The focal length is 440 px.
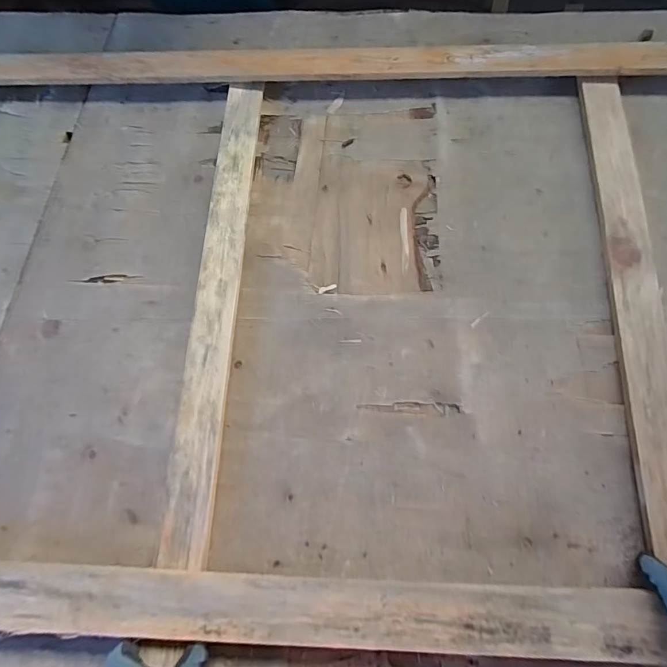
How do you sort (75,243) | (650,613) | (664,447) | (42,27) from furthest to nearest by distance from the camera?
(42,27)
(75,243)
(664,447)
(650,613)

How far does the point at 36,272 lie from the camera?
688mm

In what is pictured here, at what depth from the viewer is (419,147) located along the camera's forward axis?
2.246 feet

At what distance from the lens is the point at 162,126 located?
0.742m

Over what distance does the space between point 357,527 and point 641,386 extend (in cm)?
39.4

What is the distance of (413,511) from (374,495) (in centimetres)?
4.9

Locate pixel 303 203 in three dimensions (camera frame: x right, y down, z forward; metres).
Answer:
(-0.046, -0.211, 0.679)

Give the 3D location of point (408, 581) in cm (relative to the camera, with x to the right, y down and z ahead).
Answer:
(8.5, 26.5, 52.0)

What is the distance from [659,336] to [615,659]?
1.180 feet

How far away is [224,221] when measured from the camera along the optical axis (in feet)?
2.174

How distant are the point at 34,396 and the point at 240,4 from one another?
2.926 ft

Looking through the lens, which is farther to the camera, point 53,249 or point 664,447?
point 53,249

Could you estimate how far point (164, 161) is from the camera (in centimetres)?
71.9

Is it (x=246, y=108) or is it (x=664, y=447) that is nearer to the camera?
(x=664, y=447)

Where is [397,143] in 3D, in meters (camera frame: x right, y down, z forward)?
(0.109, -0.322, 0.690)

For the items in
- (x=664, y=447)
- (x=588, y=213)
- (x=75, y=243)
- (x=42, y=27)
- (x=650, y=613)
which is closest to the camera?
(x=650, y=613)

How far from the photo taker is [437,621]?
49.5 centimetres

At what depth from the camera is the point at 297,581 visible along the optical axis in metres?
0.520

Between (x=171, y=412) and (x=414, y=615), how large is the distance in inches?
14.67

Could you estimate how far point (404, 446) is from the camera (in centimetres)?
57.4

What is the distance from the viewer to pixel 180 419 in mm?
593

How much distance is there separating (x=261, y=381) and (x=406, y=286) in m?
0.242

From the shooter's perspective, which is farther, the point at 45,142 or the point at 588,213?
the point at 45,142
